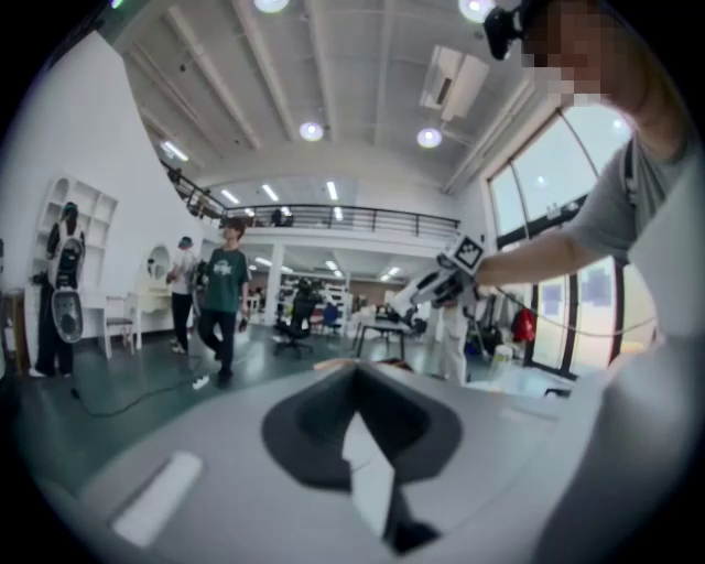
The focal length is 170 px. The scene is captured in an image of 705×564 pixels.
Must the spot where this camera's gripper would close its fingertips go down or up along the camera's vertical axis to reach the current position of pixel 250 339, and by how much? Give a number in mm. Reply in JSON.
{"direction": "down", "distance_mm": 1098}

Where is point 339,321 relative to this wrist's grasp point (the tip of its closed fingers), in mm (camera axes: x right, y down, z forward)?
(-371, 968, 4199)

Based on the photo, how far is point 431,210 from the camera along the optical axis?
446.8 cm

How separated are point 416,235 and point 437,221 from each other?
0.829m

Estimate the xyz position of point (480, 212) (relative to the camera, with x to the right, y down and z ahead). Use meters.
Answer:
(3.202, -1.781, 3.392)

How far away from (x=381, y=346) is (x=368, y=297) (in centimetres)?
410.5

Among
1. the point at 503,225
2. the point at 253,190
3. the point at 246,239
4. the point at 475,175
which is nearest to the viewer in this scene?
the point at 503,225

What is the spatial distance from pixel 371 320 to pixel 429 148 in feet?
17.600

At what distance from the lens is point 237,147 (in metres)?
4.440

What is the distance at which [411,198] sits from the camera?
14.969ft

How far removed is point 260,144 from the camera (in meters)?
4.621

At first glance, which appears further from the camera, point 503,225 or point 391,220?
point 391,220

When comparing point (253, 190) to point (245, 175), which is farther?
point (253, 190)

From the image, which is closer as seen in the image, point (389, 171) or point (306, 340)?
point (306, 340)

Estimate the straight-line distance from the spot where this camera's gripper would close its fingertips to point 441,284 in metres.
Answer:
0.276

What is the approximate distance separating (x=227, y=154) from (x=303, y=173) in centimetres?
376.1

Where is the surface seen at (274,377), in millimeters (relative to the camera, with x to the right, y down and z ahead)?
(-960, 1158, 1754)

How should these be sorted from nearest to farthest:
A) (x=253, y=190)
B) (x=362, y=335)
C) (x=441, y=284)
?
(x=441, y=284), (x=362, y=335), (x=253, y=190)

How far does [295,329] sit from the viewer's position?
2.438 m

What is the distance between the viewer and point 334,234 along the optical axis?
4161 mm

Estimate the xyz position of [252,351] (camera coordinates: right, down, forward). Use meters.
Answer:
(-1.650, 1.139, 2.361)

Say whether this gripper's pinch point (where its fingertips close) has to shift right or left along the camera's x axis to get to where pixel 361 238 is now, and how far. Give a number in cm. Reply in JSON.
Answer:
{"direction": "right", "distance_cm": 20.3}

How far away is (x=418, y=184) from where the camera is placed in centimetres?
452.5

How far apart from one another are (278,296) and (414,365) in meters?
3.673

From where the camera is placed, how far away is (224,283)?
4.867 ft

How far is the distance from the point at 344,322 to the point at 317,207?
3393mm

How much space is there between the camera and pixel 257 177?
475.6cm
